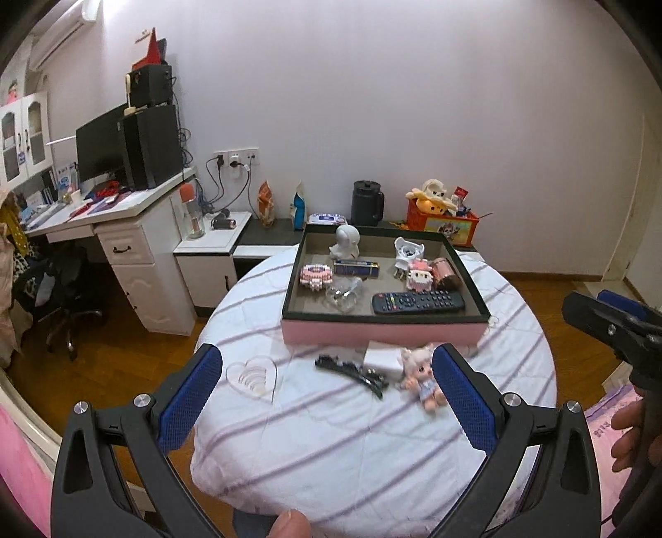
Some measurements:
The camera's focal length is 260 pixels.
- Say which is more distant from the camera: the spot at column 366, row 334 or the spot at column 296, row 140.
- The spot at column 296, row 140 is further.
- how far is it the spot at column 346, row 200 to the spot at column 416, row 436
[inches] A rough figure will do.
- roughly 48 inches
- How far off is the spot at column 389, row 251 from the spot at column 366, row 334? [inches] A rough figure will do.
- ~9 inches
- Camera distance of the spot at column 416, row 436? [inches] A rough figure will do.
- Close to 9 inches.
